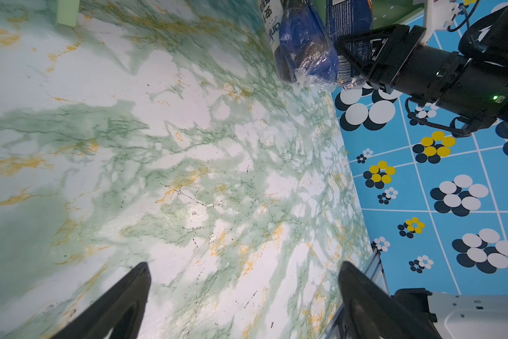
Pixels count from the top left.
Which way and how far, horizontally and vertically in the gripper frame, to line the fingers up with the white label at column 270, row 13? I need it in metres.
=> right 0.026, then up 0.120
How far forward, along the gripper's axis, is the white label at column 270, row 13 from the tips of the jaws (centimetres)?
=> 14.4
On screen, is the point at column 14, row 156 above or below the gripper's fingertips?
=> above
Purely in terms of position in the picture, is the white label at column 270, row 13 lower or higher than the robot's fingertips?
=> higher
